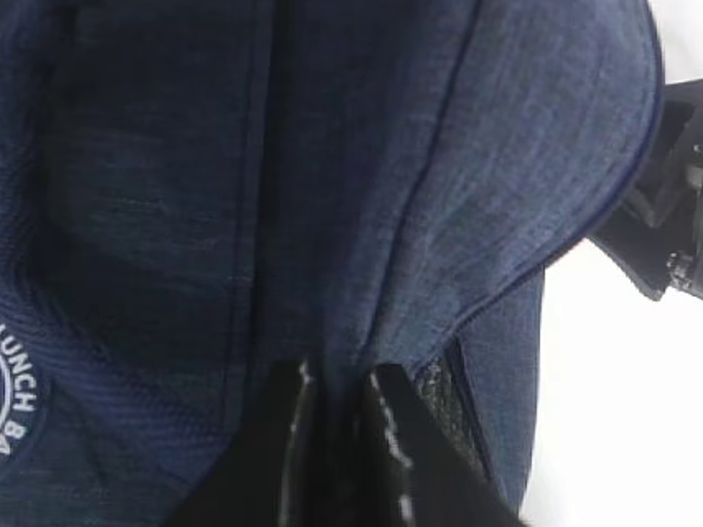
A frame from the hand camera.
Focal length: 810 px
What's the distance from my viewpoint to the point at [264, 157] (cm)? It's 14.0 cm away.
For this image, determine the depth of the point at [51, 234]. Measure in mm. The depth is 136 mm.
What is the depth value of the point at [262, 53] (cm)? Maybe 13.8 cm.
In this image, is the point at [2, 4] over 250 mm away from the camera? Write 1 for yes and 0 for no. 0
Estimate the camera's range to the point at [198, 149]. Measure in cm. 13.8 cm or so.
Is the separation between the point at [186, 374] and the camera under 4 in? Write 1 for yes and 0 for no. 0
